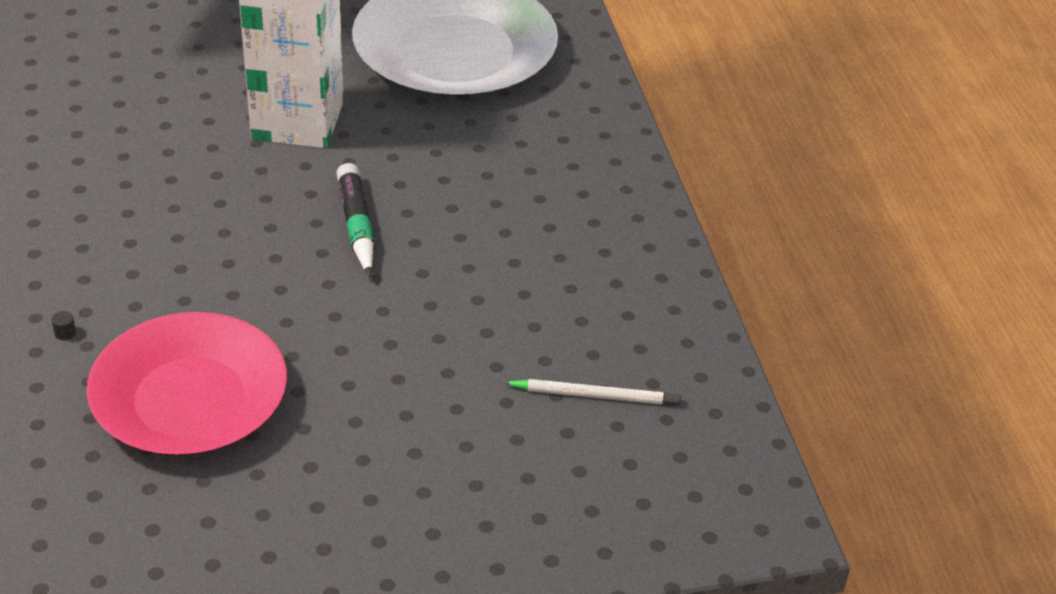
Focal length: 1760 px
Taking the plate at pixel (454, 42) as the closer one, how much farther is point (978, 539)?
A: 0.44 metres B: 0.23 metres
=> A
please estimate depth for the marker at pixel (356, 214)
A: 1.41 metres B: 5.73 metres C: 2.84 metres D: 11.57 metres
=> A
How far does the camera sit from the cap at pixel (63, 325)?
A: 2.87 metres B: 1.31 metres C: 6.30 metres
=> B
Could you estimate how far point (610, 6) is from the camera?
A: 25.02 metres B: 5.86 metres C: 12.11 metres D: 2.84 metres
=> D
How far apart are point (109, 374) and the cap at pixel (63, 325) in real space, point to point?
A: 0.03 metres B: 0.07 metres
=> B
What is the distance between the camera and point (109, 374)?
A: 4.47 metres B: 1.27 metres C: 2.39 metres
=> B
